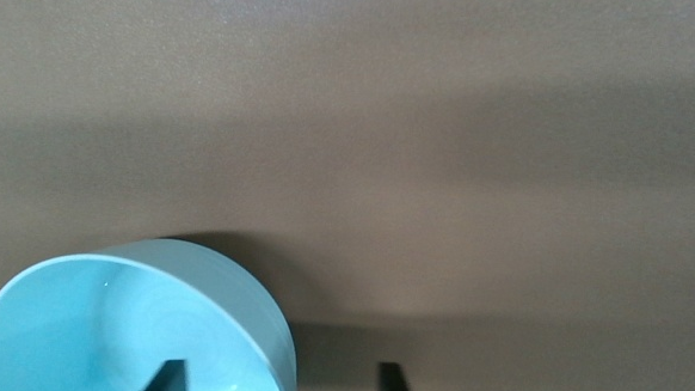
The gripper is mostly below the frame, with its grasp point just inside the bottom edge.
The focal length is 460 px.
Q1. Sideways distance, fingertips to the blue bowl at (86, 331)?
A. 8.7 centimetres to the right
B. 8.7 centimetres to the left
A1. B

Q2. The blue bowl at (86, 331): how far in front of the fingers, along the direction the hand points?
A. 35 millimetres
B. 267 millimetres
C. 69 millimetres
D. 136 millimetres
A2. A

